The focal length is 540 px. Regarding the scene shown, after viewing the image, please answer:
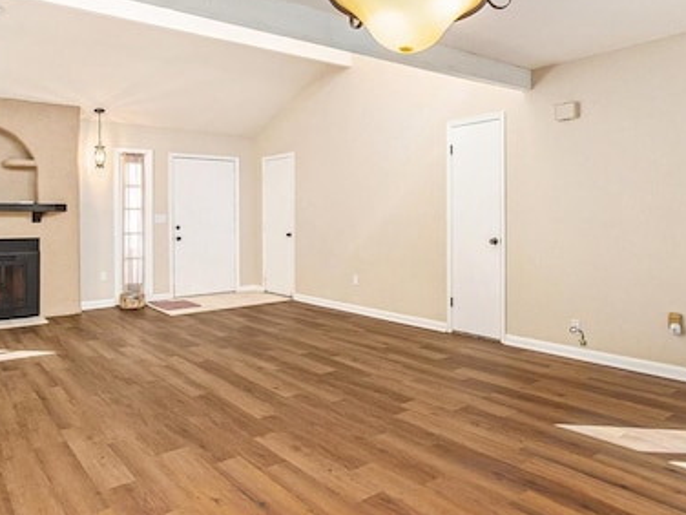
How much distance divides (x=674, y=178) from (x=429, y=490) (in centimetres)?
287

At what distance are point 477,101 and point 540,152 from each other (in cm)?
93

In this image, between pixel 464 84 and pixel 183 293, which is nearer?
pixel 464 84

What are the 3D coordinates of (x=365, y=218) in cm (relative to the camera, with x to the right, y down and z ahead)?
(31, -49, 656)

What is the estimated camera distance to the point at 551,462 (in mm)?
2570

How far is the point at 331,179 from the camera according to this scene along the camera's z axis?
7.16 m

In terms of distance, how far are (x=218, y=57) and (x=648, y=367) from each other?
17.8 ft

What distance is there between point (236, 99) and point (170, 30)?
1.99 m

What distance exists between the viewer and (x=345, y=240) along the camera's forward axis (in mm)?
6917

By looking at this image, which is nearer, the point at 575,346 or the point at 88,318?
the point at 575,346

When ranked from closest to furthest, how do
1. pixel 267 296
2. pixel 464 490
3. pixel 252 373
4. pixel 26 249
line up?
1. pixel 464 490
2. pixel 252 373
3. pixel 26 249
4. pixel 267 296

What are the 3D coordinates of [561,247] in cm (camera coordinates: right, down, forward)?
(189, -9, 443)

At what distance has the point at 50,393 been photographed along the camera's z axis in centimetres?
407

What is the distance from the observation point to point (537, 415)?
3.18 meters

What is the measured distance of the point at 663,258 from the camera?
3.74 meters

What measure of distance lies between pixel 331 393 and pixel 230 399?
0.66 meters

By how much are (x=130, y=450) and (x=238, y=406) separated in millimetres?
726

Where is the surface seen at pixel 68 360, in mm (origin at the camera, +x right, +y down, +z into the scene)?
(-2271, 856, 4977)

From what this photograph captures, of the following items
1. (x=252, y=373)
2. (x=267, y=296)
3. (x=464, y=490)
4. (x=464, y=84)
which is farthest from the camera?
(x=267, y=296)

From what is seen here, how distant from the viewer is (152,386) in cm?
414

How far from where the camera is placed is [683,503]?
7.01ft

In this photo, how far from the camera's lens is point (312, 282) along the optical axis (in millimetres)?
7582

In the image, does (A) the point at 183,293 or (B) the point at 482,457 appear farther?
(A) the point at 183,293
